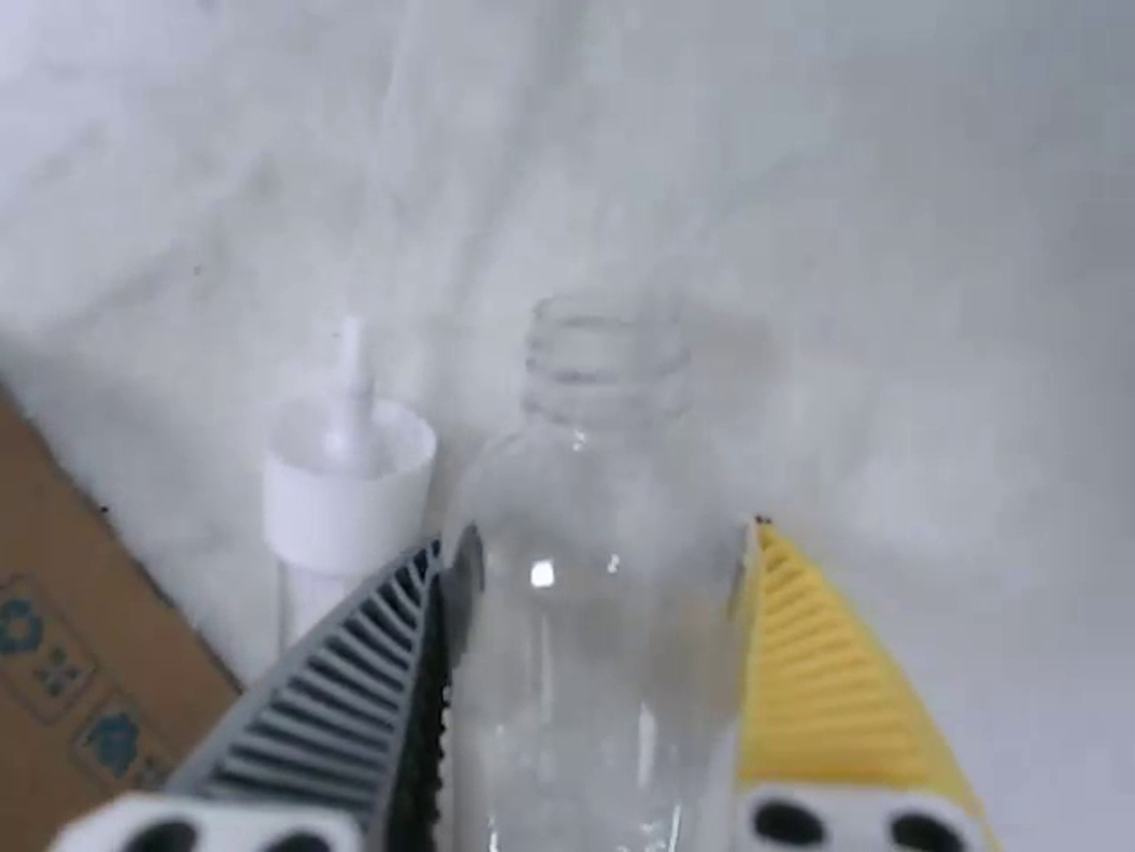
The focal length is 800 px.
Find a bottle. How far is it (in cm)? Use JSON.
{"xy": [593, 551], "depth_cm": 13.6}
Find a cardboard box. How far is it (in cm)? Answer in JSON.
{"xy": [112, 687], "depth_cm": 12.1}
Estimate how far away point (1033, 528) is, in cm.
12.3
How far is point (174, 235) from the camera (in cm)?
11.8
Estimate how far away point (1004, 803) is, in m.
0.147
